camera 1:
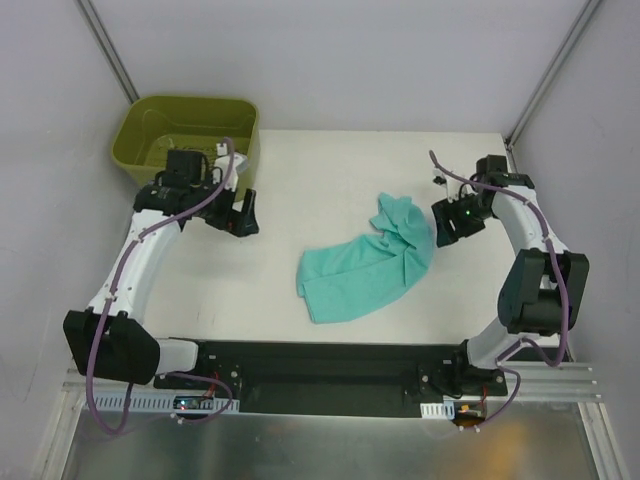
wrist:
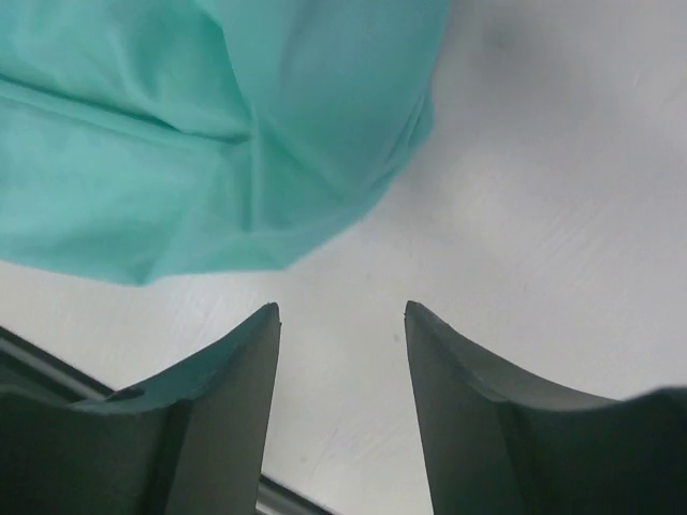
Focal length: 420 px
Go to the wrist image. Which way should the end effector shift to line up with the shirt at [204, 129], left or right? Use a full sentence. The shirt at [204, 129] lies to the gripper's left.
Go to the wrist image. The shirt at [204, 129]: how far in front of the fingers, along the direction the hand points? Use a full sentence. Ignoring sideways offset, the shirt at [204, 129] is ahead of the fingertips along the tool axis by 121 mm.
